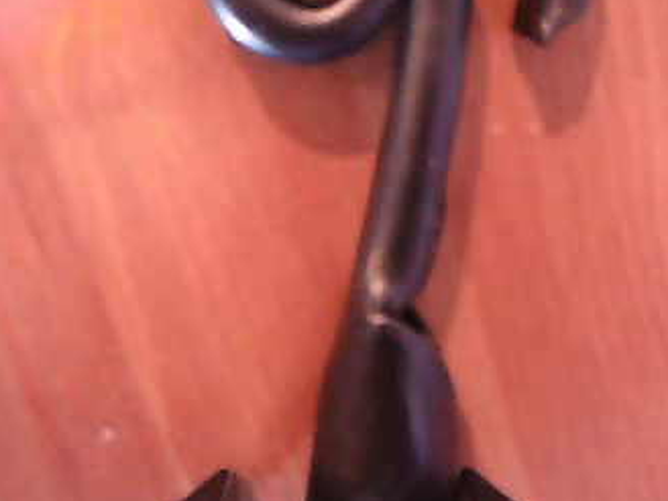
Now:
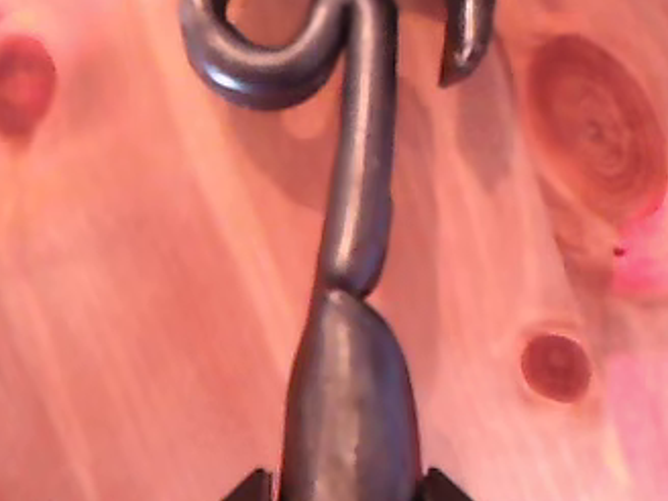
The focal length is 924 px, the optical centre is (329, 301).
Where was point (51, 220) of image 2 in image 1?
[121, 44]
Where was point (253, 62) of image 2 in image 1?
moved
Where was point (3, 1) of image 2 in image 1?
out of view
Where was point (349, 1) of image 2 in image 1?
moved
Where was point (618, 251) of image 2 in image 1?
out of view
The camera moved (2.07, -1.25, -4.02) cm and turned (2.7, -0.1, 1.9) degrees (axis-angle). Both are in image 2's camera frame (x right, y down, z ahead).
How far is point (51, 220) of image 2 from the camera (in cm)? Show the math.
Same point in image 1: (121, 44)
Lens distortion: small
Corrected for the turn = (121, 44) rotated by (-2.7, 0.1, -1.9) degrees = (118, 97)
Disparity in y = 97 − 220 = -123 px
Pixels from centre = 97 − 301 = -204 px
Depth = (focal length × move down − pixels from centre × move ahead) ÷ disparity = (924 × (-1.25) − (-204) × (-4.02)) ÷ (-123) = (-1155 − 820.08) ÷ (-123) = -1975.08 ÷ (-123) = 16.1 cm
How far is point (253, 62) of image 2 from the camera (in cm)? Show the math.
Same point in image 1: it moved, so can't triangulate
Estimated depth ≈ 13.5 cm
